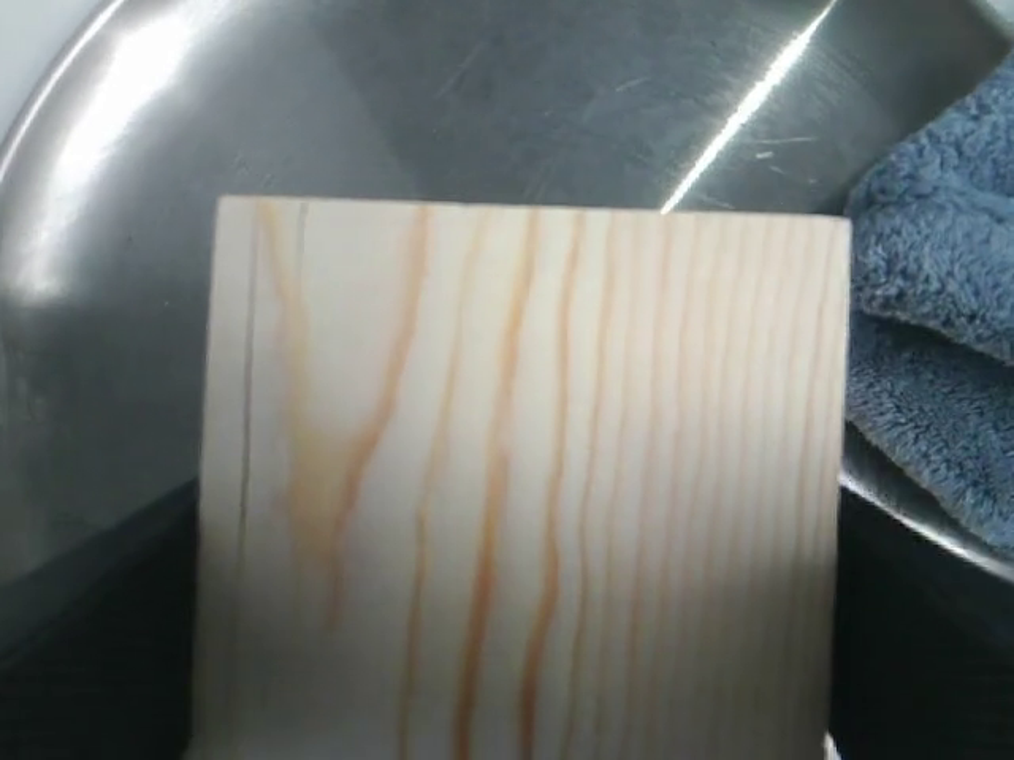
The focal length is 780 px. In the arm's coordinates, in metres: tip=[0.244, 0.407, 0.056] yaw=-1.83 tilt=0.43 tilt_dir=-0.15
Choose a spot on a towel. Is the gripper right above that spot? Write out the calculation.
Towel: pixel (930, 344)
Going straight down, the gripper lands at: (515, 567)
Offset right in the picture ≈ 0.083 m
Offset up in the picture ≈ 0.040 m
Picture right, in the arm's axes = (cos(yaw), sin(yaw)) = (cos(-1.83), sin(-1.83)) = (-0.256, -0.967)
Picture up, in the arm's axes = (-sin(yaw), cos(yaw)) = (0.967, -0.256)
Move = offset right × picture right + offset up × picture up = 0.083 × (-0.256, -0.967) + 0.040 × (0.967, -0.256) = (0.017, -0.091) m
Goal = tip + move = (0.244, 0.407) + (0.017, -0.091) = (0.261, 0.316) m
Distance to move = √(0.017² + (-0.091)²) = 0.093 m
Lined up (within 0.02 m)? 0.093 ≥ 0.02, so no
